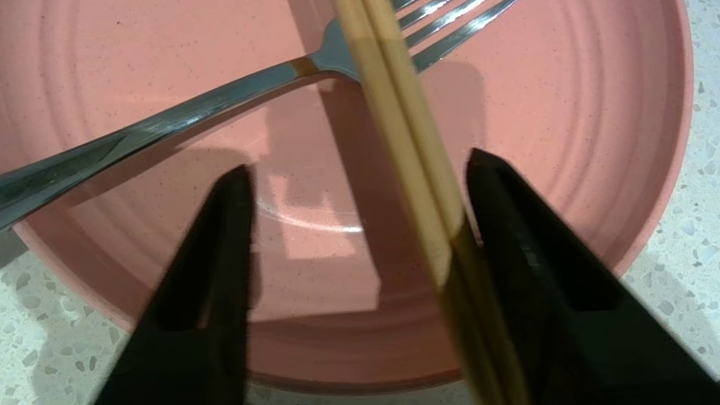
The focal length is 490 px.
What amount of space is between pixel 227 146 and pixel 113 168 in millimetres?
31

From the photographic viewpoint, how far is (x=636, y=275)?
161 mm

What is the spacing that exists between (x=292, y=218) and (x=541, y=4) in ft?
0.35

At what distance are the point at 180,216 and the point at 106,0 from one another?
0.07m

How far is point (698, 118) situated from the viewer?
177 mm

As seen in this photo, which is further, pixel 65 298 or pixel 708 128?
pixel 708 128

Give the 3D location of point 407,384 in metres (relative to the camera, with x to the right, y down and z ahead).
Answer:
(0.011, 0.043, 0.115)

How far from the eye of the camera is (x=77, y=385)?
12.0cm

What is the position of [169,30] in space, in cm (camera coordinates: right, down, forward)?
(-5.6, -5.0, 13.6)

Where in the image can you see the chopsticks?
[395,112]

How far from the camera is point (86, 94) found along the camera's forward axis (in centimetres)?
12.5

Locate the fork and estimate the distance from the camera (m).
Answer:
[161,123], 0.115 m

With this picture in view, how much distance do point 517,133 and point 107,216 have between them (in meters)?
0.12

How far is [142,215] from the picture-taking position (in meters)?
0.12

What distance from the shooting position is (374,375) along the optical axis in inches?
4.53

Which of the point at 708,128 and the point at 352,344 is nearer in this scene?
the point at 352,344

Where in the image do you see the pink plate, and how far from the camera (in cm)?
[71,37], 12.7 cm

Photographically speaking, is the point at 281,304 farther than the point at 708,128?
No

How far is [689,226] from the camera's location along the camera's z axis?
16.8 cm

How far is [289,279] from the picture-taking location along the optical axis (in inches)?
5.14
